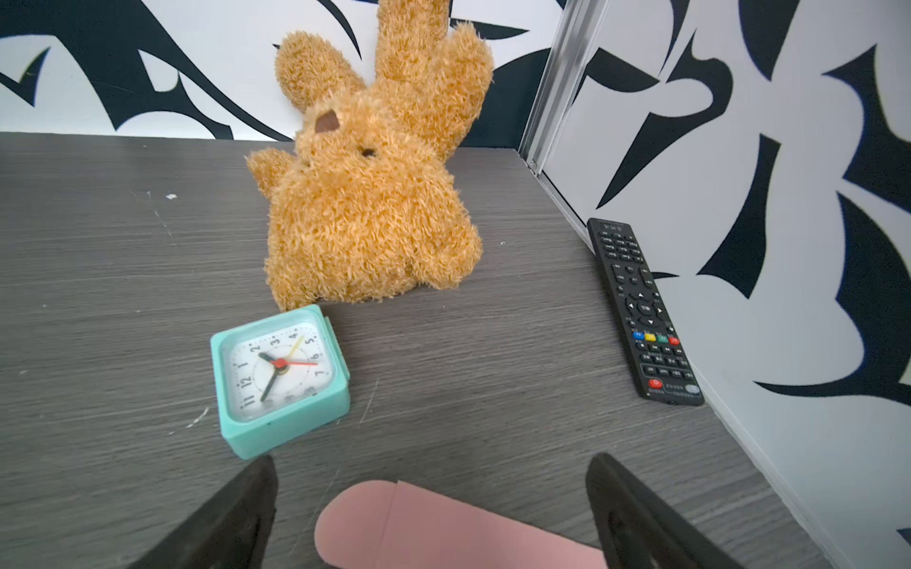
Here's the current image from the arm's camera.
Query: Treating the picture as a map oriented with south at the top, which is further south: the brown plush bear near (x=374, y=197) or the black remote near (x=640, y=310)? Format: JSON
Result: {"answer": "the brown plush bear"}
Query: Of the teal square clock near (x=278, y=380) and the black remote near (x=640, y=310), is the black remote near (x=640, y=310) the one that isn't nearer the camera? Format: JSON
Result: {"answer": "yes"}
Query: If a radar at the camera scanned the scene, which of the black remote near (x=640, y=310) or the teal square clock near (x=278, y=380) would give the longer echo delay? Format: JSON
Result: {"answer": "the black remote"}
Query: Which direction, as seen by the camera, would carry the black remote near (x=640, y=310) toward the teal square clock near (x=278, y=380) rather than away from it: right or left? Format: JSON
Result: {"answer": "left"}
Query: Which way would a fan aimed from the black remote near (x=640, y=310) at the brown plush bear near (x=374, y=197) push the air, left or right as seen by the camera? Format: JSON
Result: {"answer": "left"}
